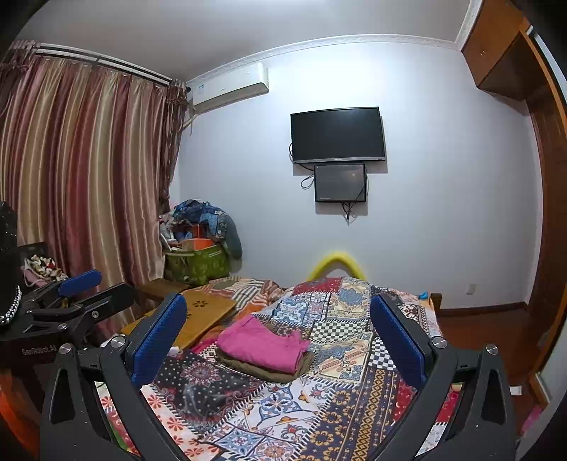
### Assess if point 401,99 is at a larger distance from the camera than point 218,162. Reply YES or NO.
NO

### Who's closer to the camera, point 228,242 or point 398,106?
point 398,106

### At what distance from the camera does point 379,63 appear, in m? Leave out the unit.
1.29

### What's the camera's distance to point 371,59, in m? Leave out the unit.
1.30

